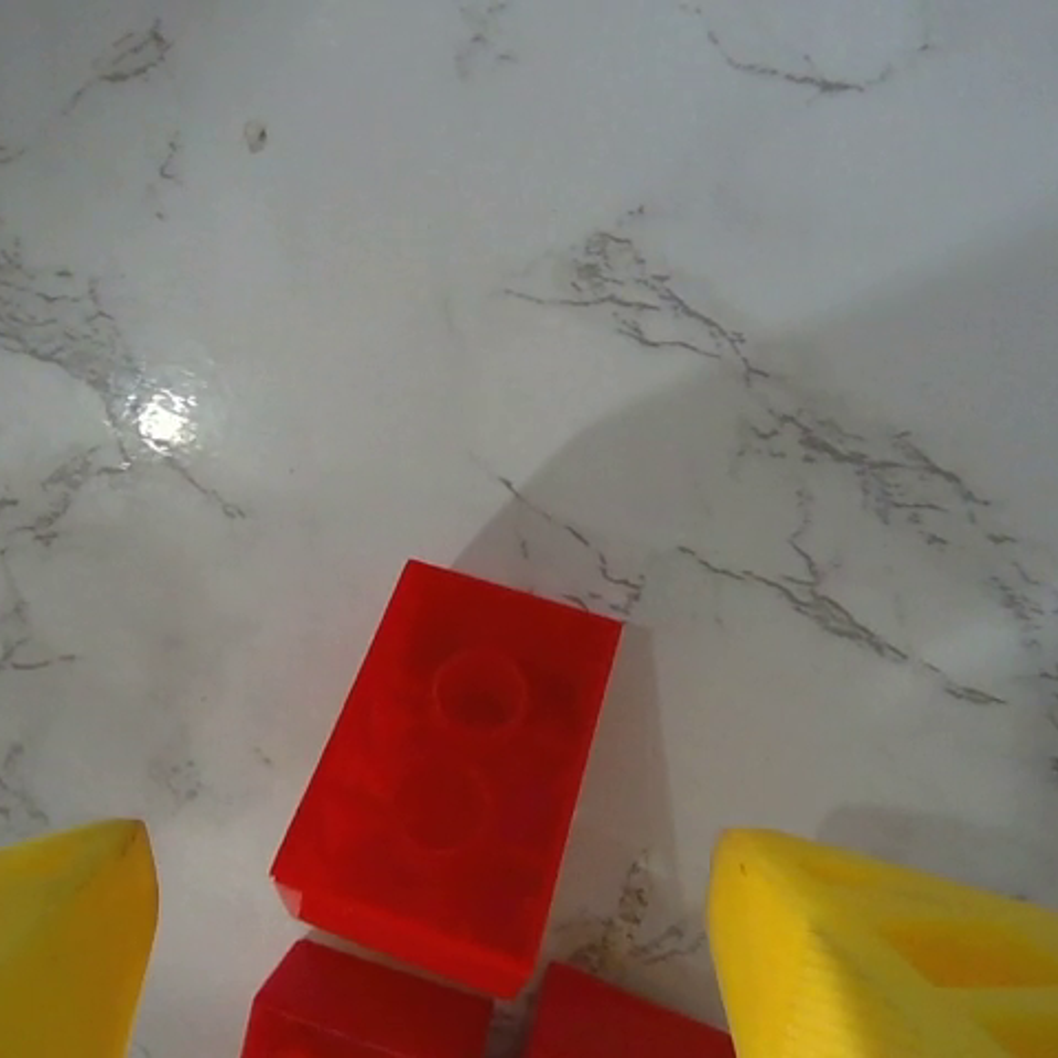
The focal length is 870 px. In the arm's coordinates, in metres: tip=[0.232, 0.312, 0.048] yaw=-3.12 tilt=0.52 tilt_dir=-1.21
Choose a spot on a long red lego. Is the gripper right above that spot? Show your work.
Long red lego: pixel (587, 1019)
Where the gripper would land: (458, 828)
Offset right in the image ≈ 0.015 m
Offset up in the image ≈ -0.027 m
Image right, in the arm's axes = (cos(yaw), sin(yaw)) = (cos(-3.12), sin(-3.12)) = (-1.000, -0.022)
Image up, in the arm's axes = (-sin(yaw), cos(yaw)) = (0.022, -1.000)
Move = offset right · image right + offset up · image up = 0.015 · (-1.000, -0.022) + (-0.027) · (0.022, -1.000) = (-0.016, 0.027) m
New position = tip + move = (0.232, 0.312) + (-0.016, 0.027) = (0.216, 0.339) m
Length of the move = √((-0.016)² + 0.027²) = 0.031 m
Lined up (within 0.02 m)? 0.031 ≥ 0.02, so no
